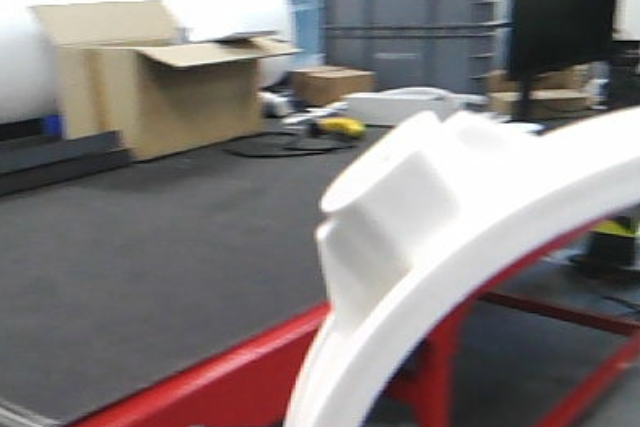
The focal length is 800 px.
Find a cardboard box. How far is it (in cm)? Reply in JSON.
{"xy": [320, 86], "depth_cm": 230.7}
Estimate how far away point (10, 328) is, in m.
0.978
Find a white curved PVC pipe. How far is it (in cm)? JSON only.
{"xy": [457, 197], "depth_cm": 9.7}
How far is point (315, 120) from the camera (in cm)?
206.2
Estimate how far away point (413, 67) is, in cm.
240.5
